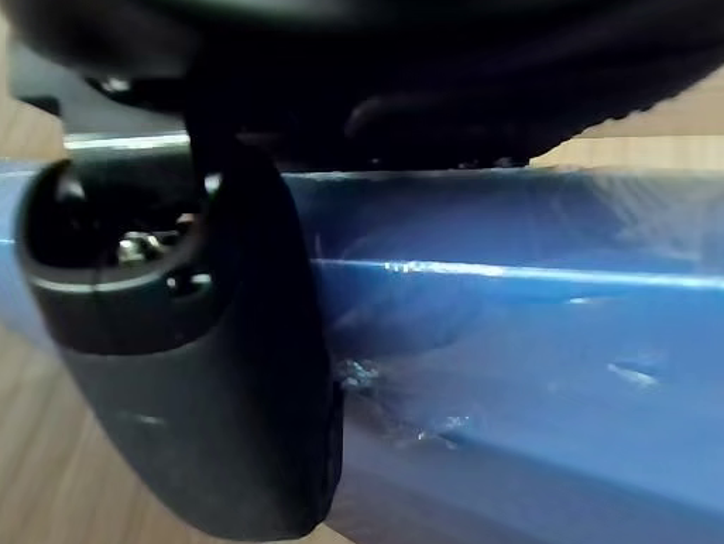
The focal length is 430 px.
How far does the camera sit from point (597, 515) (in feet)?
0.31

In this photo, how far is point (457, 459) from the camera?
97 millimetres

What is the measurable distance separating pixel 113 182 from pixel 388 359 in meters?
0.05

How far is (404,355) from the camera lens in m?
0.08

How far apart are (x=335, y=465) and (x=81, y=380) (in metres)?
0.04

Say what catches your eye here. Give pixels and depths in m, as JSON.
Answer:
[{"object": "folder", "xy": [579, 365], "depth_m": 0.065}]

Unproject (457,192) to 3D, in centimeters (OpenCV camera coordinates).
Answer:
(1.5, -1.2, 6.7)

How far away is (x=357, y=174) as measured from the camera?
74mm

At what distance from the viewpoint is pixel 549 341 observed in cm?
6.4

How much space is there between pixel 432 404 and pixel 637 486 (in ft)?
0.14

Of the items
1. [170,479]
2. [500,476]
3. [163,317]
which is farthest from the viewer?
[500,476]

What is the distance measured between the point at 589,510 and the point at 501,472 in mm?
22

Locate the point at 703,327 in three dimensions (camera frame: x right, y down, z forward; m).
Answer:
(0.047, 0.008, 0.056)

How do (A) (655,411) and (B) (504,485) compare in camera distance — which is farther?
(B) (504,485)

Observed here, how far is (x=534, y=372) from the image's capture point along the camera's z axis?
0.227 feet

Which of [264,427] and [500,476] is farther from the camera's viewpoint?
[500,476]

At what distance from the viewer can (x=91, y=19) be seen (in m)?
0.04

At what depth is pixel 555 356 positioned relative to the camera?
6.6cm
